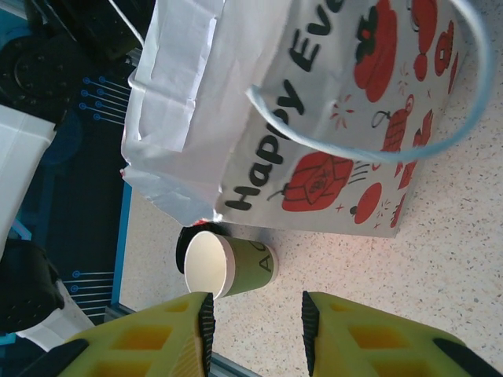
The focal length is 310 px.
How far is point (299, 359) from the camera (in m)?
0.39
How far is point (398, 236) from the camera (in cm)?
32.9
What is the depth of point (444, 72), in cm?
26.0
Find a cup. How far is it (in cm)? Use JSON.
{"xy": [234, 270], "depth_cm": 36.5}
